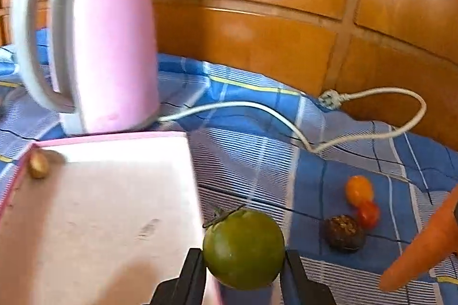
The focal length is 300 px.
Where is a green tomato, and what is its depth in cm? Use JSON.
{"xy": [242, 249], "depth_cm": 10.3}
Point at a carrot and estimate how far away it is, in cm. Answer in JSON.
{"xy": [440, 238], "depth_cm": 13.5}
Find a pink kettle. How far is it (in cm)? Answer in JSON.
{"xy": [101, 41], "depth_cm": 25.9}
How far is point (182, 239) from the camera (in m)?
0.245
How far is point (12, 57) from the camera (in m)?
0.478
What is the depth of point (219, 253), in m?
0.104
